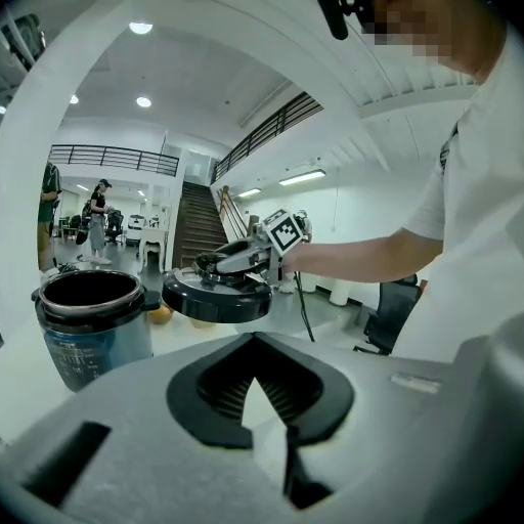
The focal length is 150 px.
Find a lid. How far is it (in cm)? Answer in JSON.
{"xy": [204, 297], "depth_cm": 24.6}
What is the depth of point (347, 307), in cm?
222.9
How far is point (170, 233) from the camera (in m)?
2.358
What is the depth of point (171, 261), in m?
2.415
